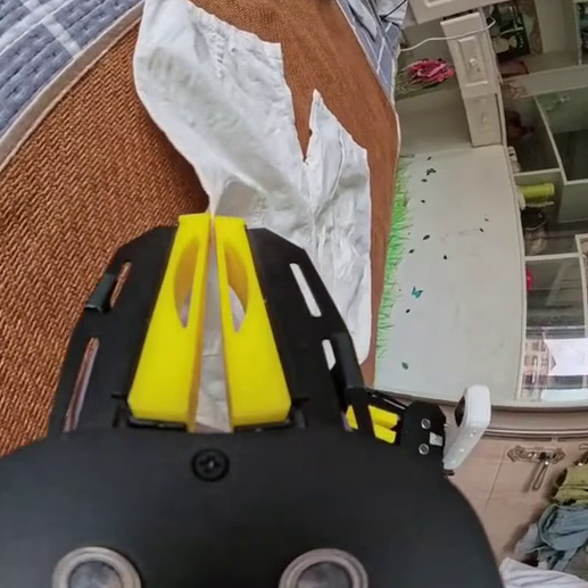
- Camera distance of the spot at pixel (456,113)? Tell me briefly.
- Around 216 centimetres.
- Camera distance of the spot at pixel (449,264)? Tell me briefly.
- Around 188 centimetres.
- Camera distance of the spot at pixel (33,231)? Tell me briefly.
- Around 17 centimetres.
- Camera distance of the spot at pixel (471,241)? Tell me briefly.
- Around 185 centimetres.
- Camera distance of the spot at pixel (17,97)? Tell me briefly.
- Around 13 centimetres.
